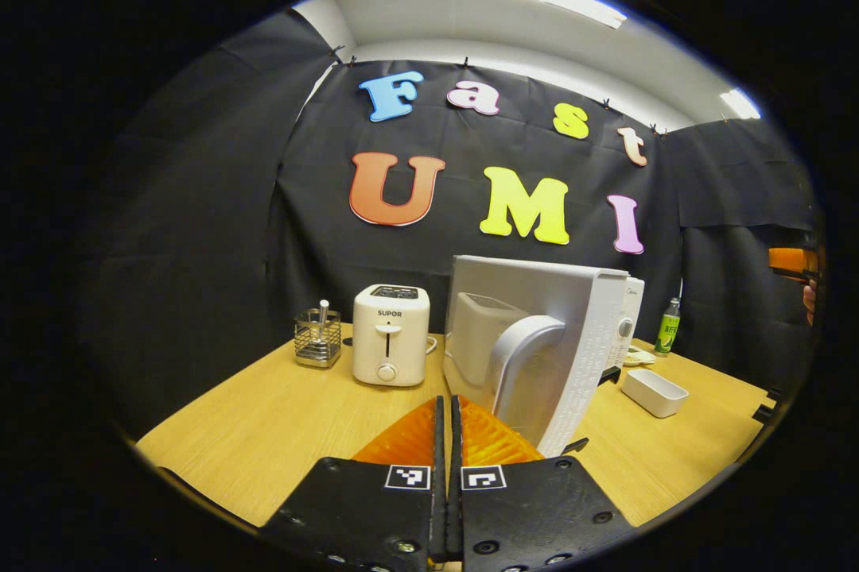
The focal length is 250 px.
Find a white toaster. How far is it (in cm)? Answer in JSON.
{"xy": [390, 307], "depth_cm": 34.5}
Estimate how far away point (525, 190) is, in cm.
80.4
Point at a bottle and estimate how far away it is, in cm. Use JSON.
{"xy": [670, 318], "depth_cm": 53.4}
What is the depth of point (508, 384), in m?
0.13
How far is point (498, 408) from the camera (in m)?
0.13
